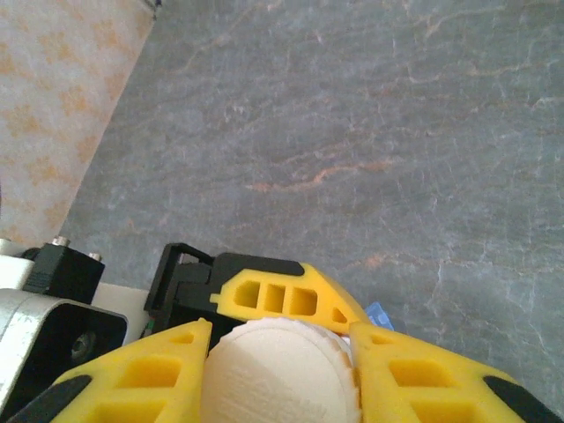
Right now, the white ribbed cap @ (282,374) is 1.5 centimetres from the gripper tips.
